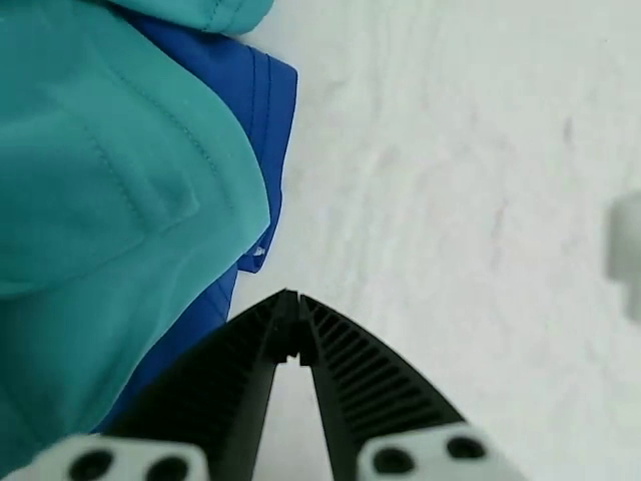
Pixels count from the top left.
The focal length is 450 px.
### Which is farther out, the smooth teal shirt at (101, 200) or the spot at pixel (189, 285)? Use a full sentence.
Between the spot at pixel (189, 285) and the smooth teal shirt at (101, 200), the one that lies farther from the camera is the spot at pixel (189, 285).

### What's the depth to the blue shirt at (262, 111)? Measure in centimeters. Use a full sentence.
The z-distance from the camera to the blue shirt at (262, 111) is 17.0 centimeters.

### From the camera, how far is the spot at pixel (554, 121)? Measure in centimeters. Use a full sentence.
Relative to the camera, the spot at pixel (554, 121) sits at a depth of 18.2 centimeters.

